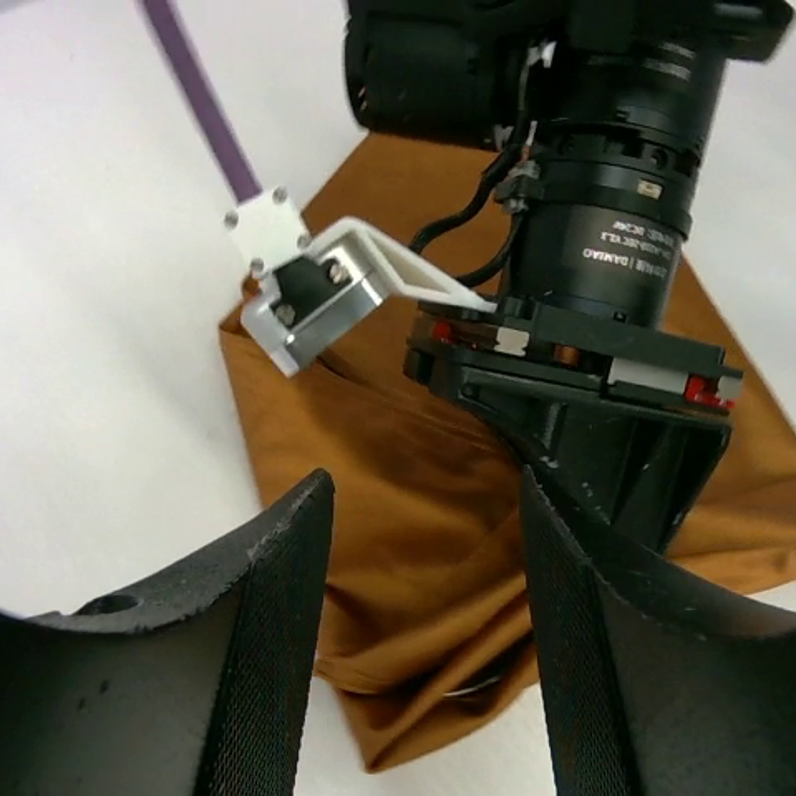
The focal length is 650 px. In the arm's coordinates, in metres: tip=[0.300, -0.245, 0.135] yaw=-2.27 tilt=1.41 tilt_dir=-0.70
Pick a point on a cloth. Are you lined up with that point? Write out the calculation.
Cloth: at (427, 654)
Spot straight below the gripper: (419, 602)
Gap right in the picture ≈ 0.003 m
Gap up in the picture ≈ -0.019 m
Picture right, in the arm's axes = (cos(yaw), sin(yaw)) = (cos(-2.27), sin(-2.27)) = (-0.644, -0.765)
Picture up, in the arm's axes = (-sin(yaw), cos(yaw)) = (0.765, -0.644)
Move = gap right · picture right + gap up · picture up = 0.003 · (-0.644, -0.765) + (-0.019) · (0.765, -0.644) = (-0.016, 0.010) m
Goal = tip + move = (0.300, -0.245) + (-0.016, 0.010) = (0.284, -0.235) m
Length of the move = √((-0.016)² + 0.010²) = 0.019 m
Lined up (within 0.02 m)? 0.019 < 0.02, so yes
